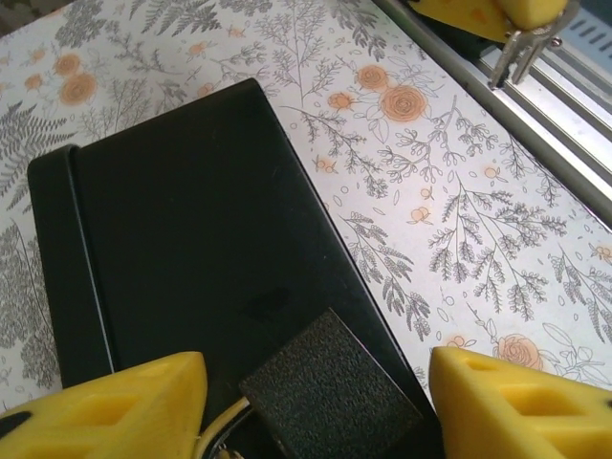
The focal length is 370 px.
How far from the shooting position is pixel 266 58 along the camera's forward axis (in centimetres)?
36.9

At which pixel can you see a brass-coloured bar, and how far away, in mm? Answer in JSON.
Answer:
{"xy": [218, 421], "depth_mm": 89}

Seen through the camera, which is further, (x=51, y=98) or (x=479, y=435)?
(x=51, y=98)

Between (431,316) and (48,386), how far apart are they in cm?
28.9

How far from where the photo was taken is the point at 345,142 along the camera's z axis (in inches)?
12.71

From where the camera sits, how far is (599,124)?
30.1 centimetres

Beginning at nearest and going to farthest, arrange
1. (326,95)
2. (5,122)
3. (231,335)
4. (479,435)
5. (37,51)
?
(479,435) → (231,335) → (326,95) → (5,122) → (37,51)

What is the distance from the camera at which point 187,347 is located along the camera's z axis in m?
0.10

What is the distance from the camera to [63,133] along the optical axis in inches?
14.41

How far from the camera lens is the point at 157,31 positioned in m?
0.40

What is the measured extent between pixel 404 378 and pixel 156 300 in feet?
0.23

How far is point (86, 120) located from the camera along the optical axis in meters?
0.37

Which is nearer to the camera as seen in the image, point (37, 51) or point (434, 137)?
point (434, 137)

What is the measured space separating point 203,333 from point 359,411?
0.150 ft

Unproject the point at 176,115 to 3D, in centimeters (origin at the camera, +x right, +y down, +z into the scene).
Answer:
(-4.7, -4.0, 13.1)

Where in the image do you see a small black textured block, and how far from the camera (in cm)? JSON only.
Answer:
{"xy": [330, 387], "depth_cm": 8.2}

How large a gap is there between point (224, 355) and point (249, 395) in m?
0.02

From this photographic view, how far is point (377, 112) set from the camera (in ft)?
1.08

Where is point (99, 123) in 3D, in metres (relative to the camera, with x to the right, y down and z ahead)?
(-0.207, -0.105, 0.365)
